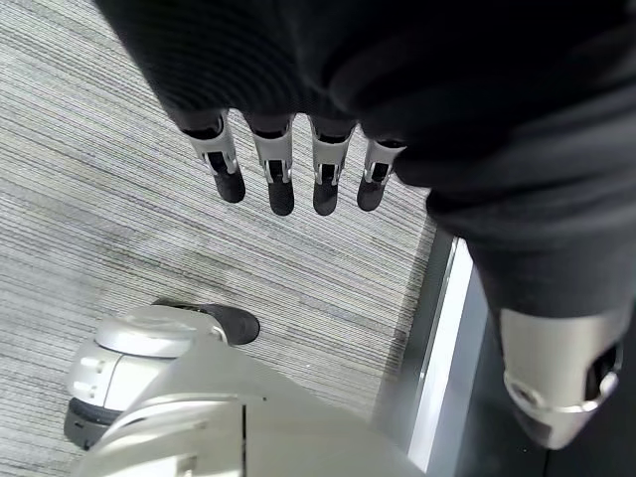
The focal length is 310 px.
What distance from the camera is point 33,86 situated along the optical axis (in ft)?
1.466

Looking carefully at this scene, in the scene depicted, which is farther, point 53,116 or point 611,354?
point 53,116

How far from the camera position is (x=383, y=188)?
6.68 inches

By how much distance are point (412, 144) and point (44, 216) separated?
57.4cm

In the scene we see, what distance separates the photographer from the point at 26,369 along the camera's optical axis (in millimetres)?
435

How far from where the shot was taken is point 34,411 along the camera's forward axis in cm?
43.6

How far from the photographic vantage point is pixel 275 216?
0.550 m

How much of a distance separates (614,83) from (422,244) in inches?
24.30

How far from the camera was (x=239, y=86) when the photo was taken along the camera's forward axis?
7.1 centimetres

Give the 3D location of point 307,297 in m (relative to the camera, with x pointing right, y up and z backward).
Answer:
(-0.032, -0.075, -0.566)

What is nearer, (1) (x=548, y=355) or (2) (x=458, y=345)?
(1) (x=548, y=355)

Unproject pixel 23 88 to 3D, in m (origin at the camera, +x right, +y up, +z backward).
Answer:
(-0.435, 0.242, -0.443)

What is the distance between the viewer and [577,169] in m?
0.047

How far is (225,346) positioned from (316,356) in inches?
13.88

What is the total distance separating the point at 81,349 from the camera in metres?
0.233

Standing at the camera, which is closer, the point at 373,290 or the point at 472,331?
the point at 472,331

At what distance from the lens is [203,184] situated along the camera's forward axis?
51.5 centimetres

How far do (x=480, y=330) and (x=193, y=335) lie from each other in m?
0.447

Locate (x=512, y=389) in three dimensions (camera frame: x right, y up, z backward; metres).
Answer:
(0.048, -0.034, -0.080)

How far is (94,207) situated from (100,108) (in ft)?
0.495

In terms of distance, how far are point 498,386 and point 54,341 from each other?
2.249 feet
